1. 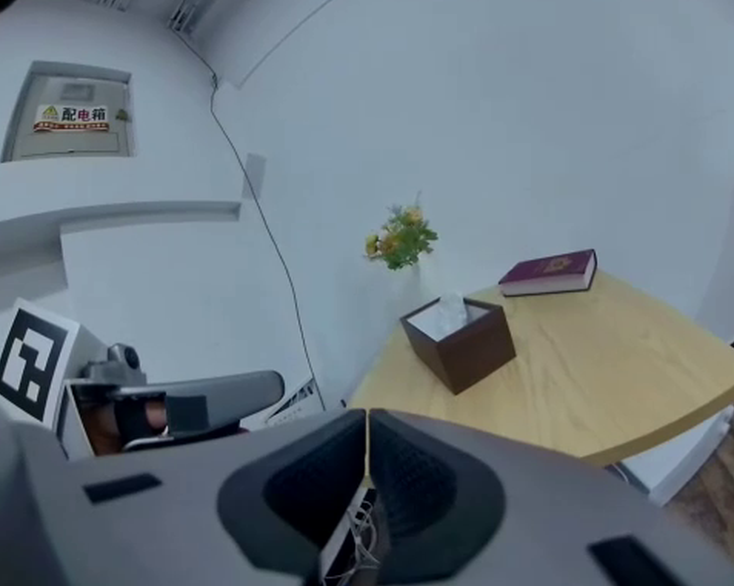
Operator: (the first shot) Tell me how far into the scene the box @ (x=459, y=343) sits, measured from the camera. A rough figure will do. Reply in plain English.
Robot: Around 326mm.
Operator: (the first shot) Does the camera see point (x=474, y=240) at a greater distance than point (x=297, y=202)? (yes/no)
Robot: no
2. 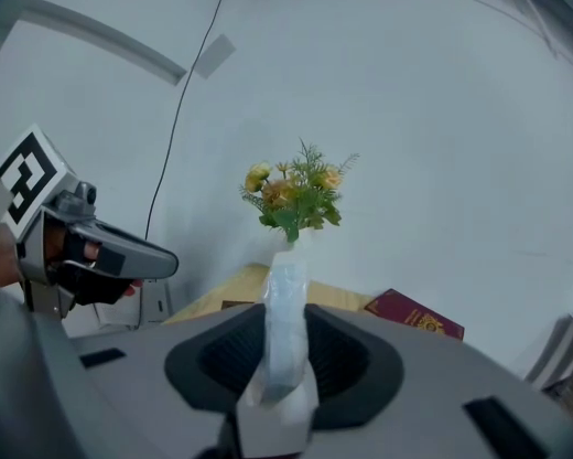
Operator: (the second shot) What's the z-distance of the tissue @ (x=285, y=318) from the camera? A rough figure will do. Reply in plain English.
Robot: It's about 107mm away.
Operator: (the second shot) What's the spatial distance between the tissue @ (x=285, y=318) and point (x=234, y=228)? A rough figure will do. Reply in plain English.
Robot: They're about 519mm apart.
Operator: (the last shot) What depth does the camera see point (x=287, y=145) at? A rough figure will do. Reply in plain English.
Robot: Looks like 480mm.
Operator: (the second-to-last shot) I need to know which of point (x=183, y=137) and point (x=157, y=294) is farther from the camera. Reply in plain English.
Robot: Point (x=183, y=137) is further.
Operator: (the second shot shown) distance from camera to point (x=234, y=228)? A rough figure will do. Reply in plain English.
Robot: Looks like 587mm.
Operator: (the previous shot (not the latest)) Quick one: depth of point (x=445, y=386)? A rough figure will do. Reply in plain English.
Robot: 368mm, roughly.
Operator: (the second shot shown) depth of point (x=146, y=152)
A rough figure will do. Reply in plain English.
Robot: About 501mm.
